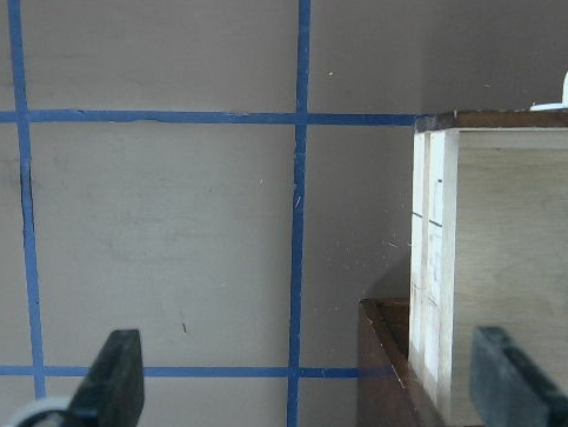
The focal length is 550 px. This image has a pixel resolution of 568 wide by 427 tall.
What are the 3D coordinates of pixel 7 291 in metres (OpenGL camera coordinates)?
(-0.251, -0.070, -0.492)

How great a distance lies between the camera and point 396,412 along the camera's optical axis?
381mm

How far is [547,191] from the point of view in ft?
1.228

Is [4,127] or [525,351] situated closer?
[525,351]

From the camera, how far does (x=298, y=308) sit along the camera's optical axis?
508 millimetres

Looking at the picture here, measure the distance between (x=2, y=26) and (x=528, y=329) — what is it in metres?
0.469

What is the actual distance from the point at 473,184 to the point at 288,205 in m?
0.169

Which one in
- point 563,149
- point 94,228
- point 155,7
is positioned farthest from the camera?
point 94,228

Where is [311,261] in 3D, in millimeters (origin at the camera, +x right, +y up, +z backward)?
(24, -43, -499)

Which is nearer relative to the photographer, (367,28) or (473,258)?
(473,258)

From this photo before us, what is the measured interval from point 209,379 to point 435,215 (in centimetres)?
28.7

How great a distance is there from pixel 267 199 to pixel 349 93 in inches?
4.55

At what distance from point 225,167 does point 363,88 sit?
137 millimetres

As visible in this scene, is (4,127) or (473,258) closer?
(473,258)

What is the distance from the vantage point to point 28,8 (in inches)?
17.43

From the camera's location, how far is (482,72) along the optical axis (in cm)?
47.1

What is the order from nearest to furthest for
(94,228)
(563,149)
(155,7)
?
(563,149)
(155,7)
(94,228)

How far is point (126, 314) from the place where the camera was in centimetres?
50.2

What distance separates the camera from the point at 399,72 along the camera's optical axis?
1.535 ft

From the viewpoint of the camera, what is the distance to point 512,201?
1.228 ft

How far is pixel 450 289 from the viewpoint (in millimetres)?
331

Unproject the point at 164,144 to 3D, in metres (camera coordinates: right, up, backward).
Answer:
(-0.104, 0.060, -0.471)

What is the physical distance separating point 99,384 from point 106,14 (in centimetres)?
40.2
